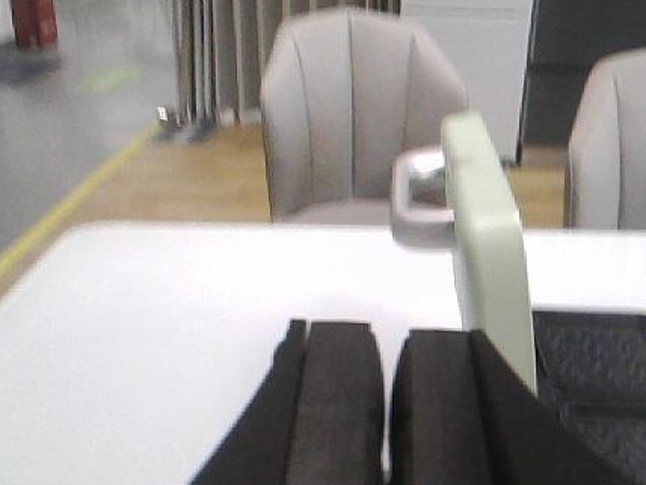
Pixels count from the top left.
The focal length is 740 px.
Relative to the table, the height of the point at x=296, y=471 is thirty-three centimetres.
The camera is thirty-nine centimetres above the table.
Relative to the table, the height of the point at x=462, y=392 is thirty-three centimetres.
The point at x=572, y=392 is six centimetres above the table.
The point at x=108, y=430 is zero centimetres above the table.
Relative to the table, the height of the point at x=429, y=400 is thirty-three centimetres.
